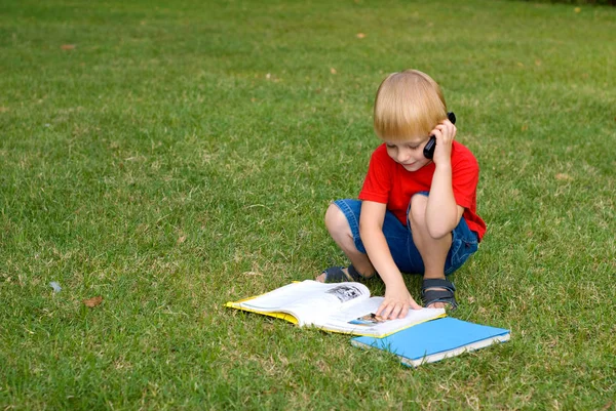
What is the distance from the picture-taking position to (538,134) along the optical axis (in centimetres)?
592

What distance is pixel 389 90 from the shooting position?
3027 mm

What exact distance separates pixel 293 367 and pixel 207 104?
13.5 ft

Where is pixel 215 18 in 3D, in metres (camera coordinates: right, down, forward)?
(-1.50, -3.01, 13.20)

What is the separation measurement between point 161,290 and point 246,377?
84 centimetres

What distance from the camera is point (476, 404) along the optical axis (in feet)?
7.95

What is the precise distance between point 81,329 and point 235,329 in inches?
21.5

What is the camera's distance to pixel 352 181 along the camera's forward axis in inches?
187

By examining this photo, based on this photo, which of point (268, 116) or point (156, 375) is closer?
point (156, 375)

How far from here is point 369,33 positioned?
38.4ft

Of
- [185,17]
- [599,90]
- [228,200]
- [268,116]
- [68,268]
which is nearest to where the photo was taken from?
[68,268]

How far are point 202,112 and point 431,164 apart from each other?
3.24 metres

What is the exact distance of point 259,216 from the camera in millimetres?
4156

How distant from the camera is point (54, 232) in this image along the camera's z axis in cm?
386

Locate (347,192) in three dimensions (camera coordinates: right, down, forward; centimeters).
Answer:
(22, -7, 460)

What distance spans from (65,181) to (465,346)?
270 centimetres

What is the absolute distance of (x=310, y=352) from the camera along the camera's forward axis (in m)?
2.72

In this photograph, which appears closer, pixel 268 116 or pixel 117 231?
pixel 117 231

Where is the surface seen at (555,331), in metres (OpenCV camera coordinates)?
(0.89, 0.45, 2.94)

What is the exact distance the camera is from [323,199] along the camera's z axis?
4449mm

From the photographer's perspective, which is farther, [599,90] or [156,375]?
[599,90]

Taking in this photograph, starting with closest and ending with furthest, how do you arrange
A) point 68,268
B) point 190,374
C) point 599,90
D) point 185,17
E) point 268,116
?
point 190,374
point 68,268
point 268,116
point 599,90
point 185,17

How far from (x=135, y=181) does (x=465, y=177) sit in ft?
7.06
